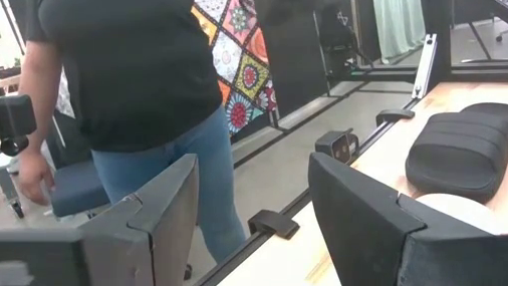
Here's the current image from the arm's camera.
What's the approach distance from the fingertips to the black slide near 467,139?
Answer: Around 0.243 meters
sideways move needed to align with the black slide near 467,139?
Answer: 0.272 meters to the right
